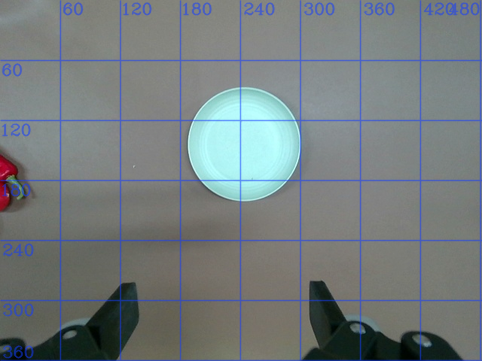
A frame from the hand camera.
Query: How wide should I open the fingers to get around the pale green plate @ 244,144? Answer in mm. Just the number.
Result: 227
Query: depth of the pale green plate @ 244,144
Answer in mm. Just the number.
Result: 598
